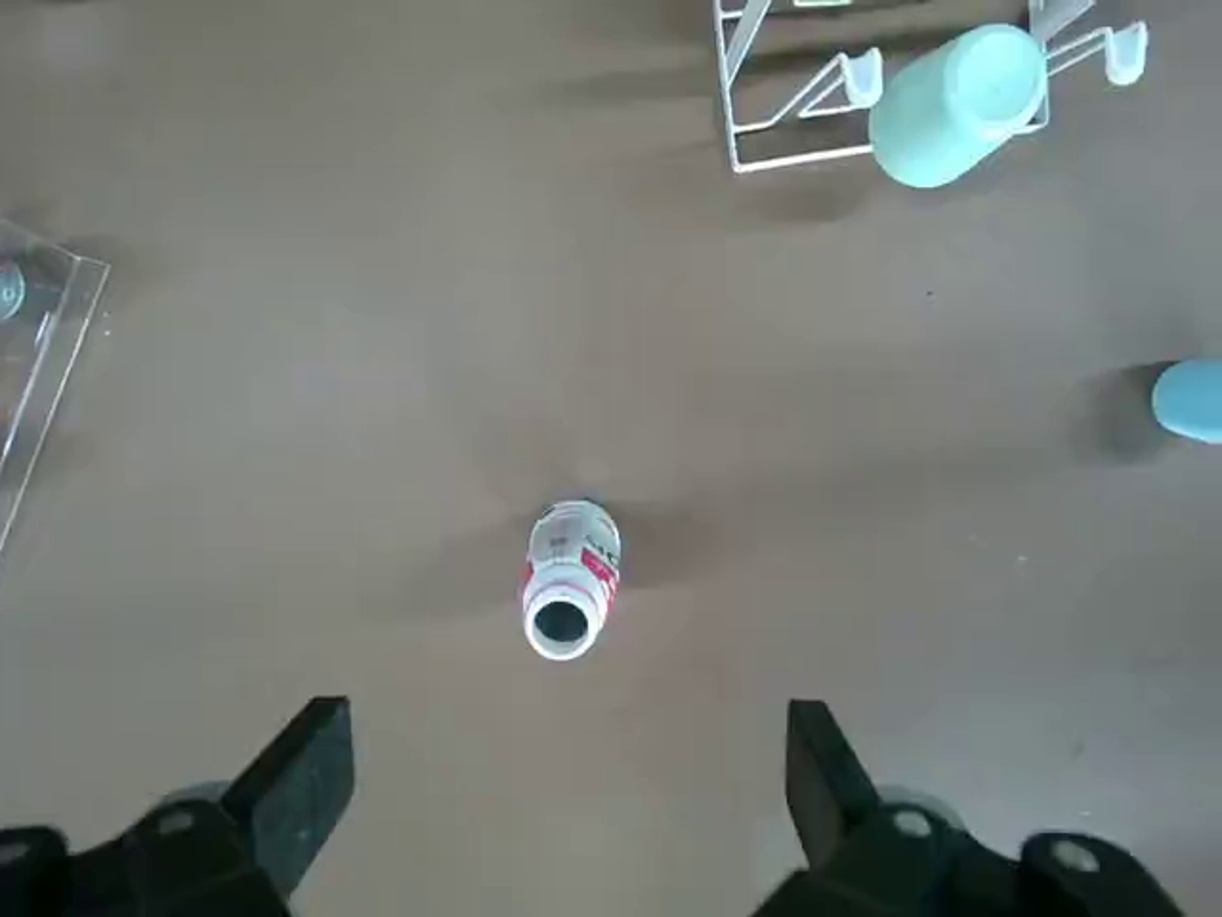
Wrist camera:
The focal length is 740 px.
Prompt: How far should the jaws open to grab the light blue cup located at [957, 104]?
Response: 2.5 in.

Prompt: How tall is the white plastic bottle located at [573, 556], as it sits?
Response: 7.4 in.

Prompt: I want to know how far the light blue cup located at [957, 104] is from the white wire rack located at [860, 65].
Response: 2.2 in.

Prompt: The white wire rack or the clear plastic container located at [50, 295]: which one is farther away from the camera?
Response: The clear plastic container.

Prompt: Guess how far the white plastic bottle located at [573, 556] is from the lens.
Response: 17.1 in.

